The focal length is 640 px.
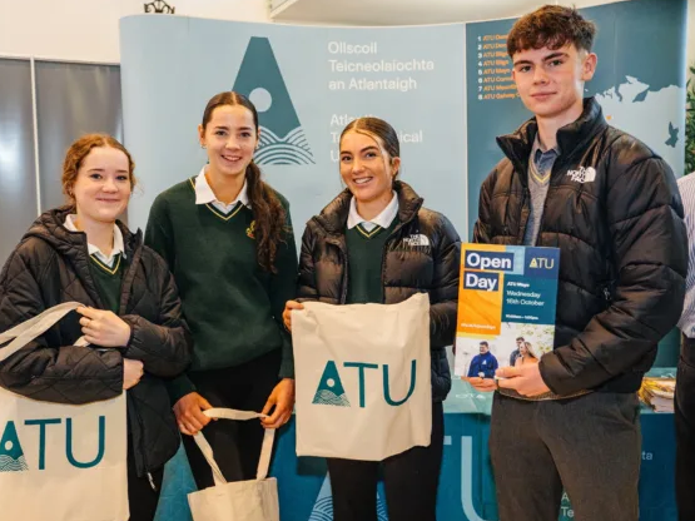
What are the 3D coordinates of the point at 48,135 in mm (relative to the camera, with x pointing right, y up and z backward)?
(-1623, 676, -3439)

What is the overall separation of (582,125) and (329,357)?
0.95m

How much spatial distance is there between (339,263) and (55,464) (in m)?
0.97

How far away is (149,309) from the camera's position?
1829 mm

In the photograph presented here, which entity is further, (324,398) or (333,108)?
(333,108)

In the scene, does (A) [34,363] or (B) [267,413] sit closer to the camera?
(A) [34,363]

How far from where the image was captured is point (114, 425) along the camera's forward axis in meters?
1.72

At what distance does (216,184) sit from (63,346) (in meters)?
0.72

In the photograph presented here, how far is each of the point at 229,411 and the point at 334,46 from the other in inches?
75.4

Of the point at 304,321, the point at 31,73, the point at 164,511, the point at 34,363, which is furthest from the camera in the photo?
the point at 31,73

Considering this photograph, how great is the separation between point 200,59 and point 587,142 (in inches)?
77.8

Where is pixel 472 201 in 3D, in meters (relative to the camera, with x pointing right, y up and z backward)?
(0.64, 0.30, -3.30)

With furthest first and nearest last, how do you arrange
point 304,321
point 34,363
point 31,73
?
point 31,73 > point 304,321 > point 34,363

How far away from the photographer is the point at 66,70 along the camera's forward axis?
3.44 meters

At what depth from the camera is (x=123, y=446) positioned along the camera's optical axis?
1.74m

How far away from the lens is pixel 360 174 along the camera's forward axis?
6.48ft

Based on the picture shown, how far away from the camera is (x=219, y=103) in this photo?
207 cm

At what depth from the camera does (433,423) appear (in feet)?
6.70

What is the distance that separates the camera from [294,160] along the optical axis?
3170 millimetres

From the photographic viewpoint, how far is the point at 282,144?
3147 mm

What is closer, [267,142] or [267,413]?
[267,413]

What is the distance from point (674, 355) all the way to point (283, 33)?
264 cm

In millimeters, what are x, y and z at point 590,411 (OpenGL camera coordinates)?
(624, -388, -1667)
